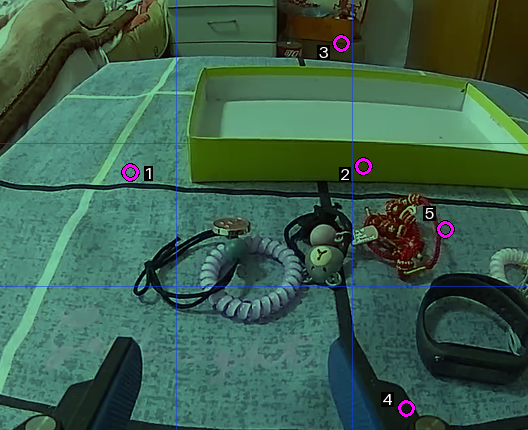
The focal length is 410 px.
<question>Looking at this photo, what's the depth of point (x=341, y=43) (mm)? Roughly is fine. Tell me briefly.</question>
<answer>Estimated at 1603 mm.</answer>
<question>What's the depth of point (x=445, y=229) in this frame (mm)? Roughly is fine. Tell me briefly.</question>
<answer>Around 248 mm.</answer>
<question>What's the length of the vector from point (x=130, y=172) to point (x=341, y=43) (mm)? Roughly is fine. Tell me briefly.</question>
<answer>Roughly 1545 mm.</answer>
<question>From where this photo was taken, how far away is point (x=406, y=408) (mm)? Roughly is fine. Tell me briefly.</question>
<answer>Roughly 84 mm from the viewpoint.</answer>
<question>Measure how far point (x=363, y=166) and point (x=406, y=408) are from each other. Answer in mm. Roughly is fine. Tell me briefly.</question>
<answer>approx 209 mm</answer>
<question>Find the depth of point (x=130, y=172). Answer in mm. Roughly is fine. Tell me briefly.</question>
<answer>Roughly 285 mm.</answer>
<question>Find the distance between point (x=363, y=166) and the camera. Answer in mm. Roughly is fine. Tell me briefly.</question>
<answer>Close to 275 mm.</answer>
